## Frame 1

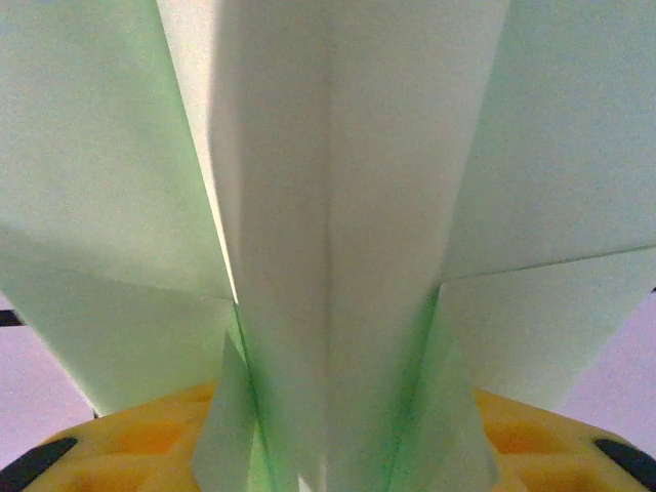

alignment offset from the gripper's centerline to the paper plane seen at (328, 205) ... Left: 0.1 cm and up: 4.3 cm.
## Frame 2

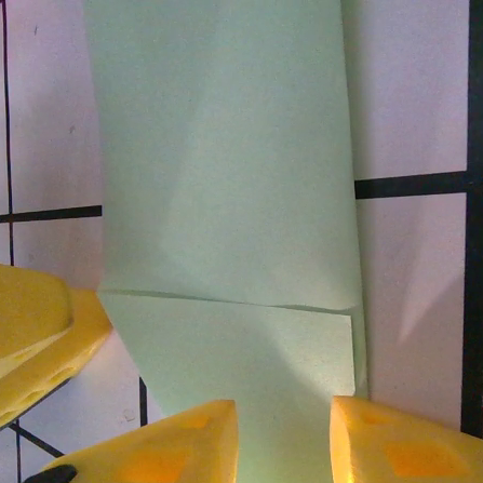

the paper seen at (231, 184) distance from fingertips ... 6.0 cm.
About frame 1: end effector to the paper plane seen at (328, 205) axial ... 1.1 cm.
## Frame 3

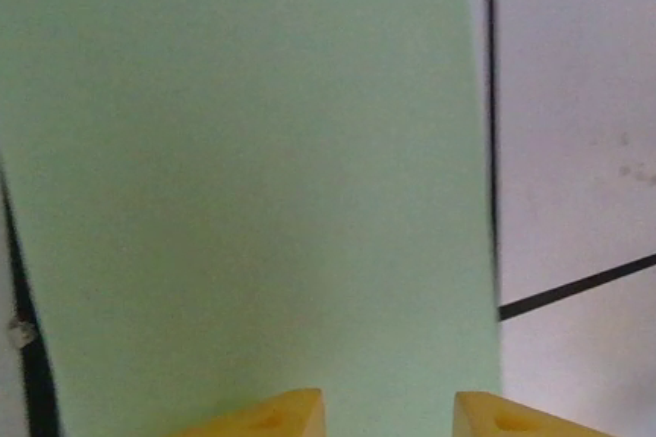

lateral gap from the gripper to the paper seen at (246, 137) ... Left: 2.4 cm.
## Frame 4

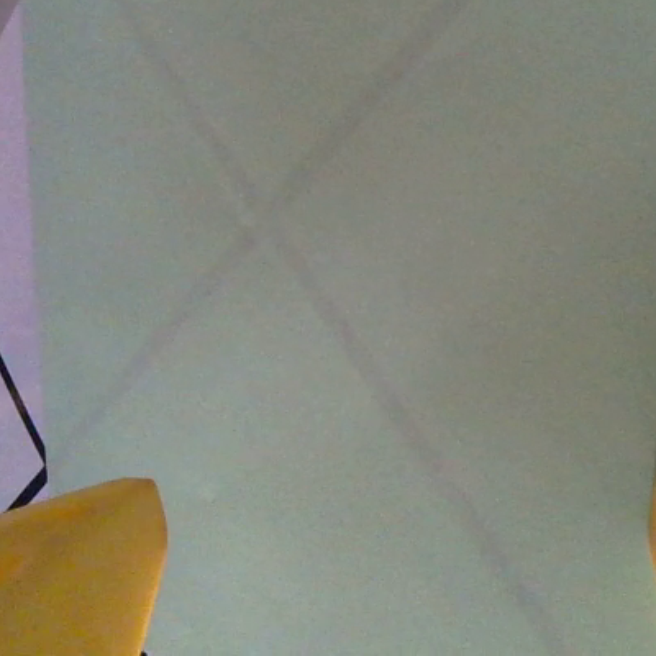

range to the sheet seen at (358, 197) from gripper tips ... 5.3 cm.
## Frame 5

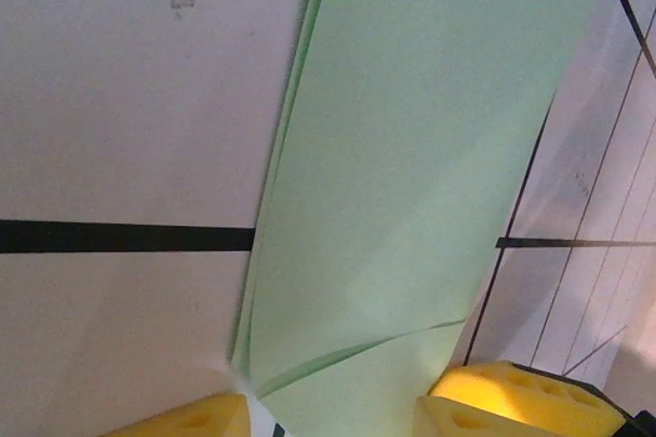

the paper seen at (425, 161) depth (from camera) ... 11.8 cm.
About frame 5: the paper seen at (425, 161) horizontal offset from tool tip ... Right: 2.3 cm.
